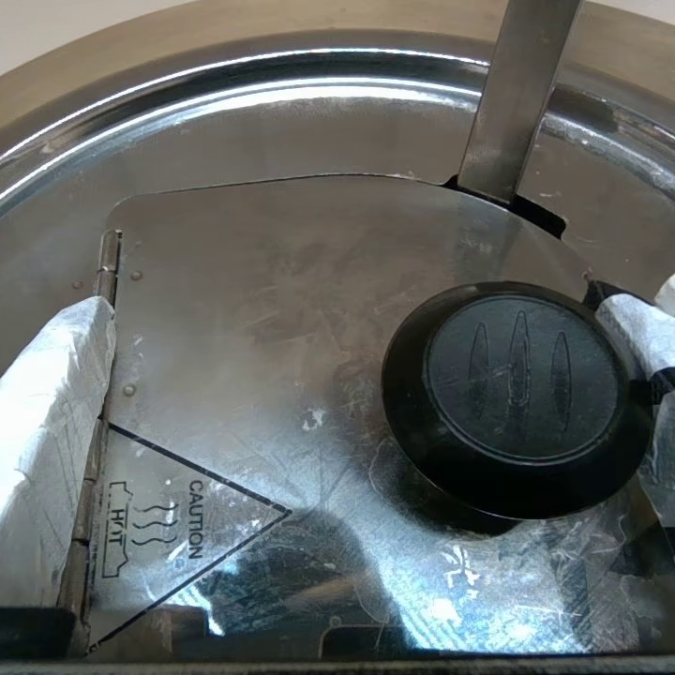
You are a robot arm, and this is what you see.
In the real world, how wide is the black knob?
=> Around 0.037 metres, I'd say.
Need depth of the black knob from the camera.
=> 0.094 metres from the camera.
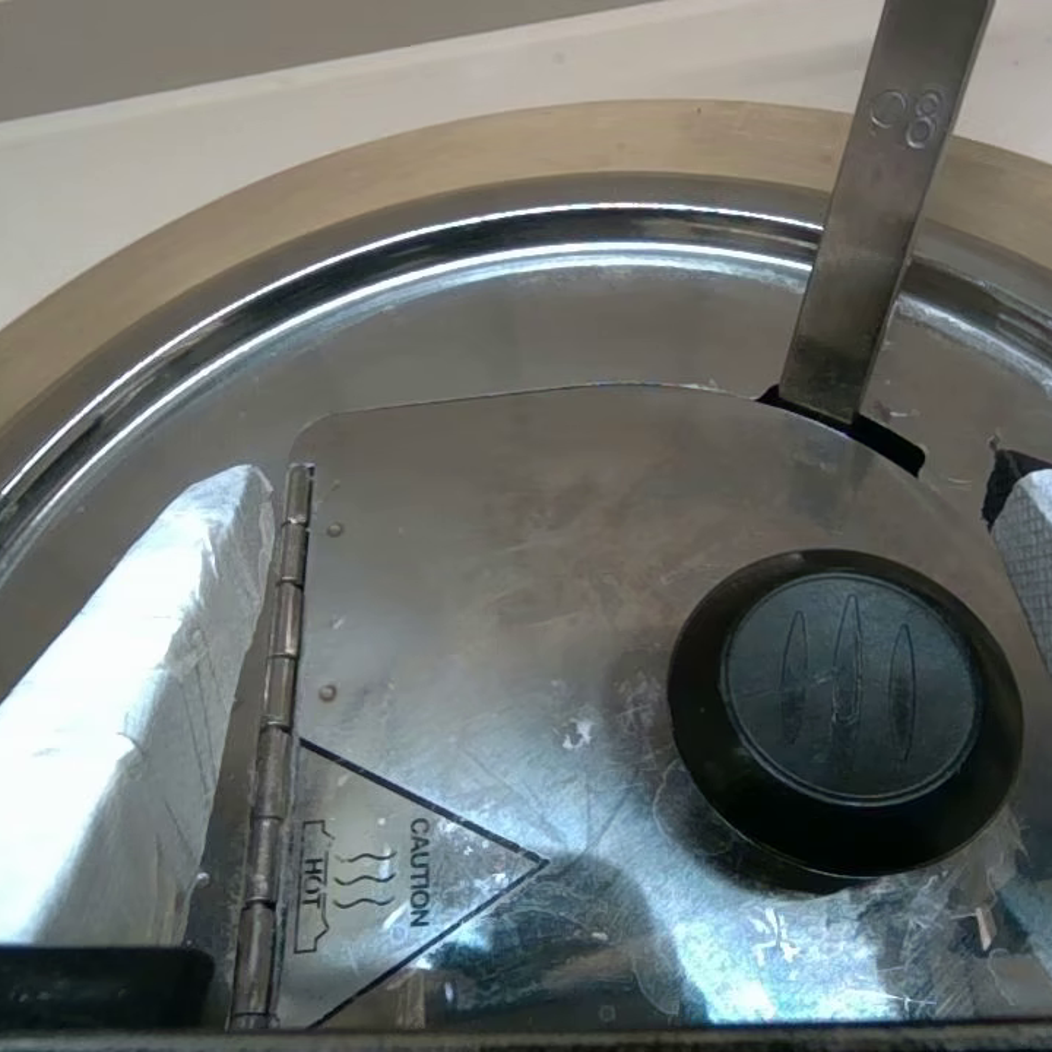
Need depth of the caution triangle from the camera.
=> 0.136 metres from the camera.
